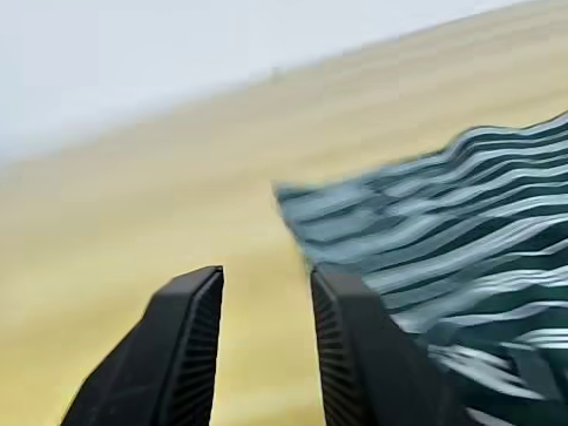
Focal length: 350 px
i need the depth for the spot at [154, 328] 6cm
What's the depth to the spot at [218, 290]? 9cm
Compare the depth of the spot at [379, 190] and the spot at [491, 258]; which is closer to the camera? the spot at [491, 258]
